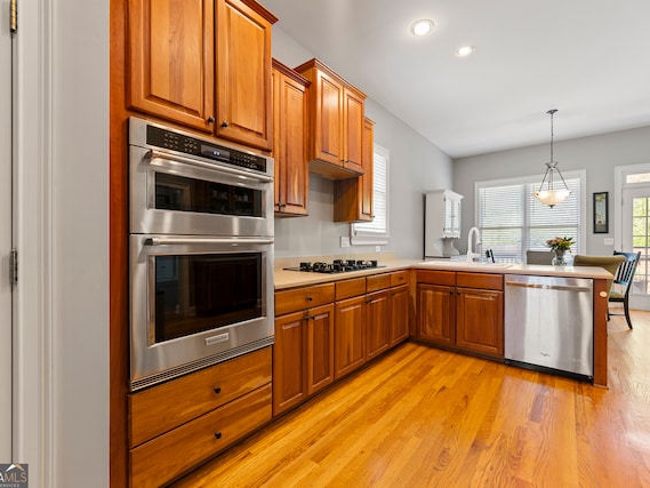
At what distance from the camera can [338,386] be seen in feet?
7.75

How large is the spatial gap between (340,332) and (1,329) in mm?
1811

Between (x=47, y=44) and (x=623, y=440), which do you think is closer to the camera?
(x=47, y=44)

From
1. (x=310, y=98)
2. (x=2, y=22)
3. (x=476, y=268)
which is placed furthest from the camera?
(x=476, y=268)

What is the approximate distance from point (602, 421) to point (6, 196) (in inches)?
126

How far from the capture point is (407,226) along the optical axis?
16.0ft

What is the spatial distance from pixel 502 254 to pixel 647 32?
4131 mm

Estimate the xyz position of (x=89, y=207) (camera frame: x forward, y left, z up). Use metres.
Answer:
(1.12, 0.86, 0.13)

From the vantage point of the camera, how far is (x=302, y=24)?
8.65 feet

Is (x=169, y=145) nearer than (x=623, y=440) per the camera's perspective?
Yes

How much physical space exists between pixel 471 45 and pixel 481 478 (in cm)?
337

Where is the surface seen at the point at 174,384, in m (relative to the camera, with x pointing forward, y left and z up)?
(1.32, 0.66, -0.61)

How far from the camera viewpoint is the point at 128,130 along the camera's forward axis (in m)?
1.22

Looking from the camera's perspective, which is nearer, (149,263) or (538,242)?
(149,263)

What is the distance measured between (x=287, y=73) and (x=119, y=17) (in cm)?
128

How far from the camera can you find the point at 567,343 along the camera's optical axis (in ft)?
8.34

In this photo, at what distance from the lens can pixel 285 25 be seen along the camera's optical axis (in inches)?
104

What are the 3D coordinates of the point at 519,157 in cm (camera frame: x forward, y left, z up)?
(608, -382, 170)

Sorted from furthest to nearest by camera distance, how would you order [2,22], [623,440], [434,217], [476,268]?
1. [434,217]
2. [476,268]
3. [623,440]
4. [2,22]

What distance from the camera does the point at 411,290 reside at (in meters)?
3.36

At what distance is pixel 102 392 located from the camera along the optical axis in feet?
3.74

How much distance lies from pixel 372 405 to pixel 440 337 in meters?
1.37

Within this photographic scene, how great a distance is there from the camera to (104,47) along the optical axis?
1.16 meters
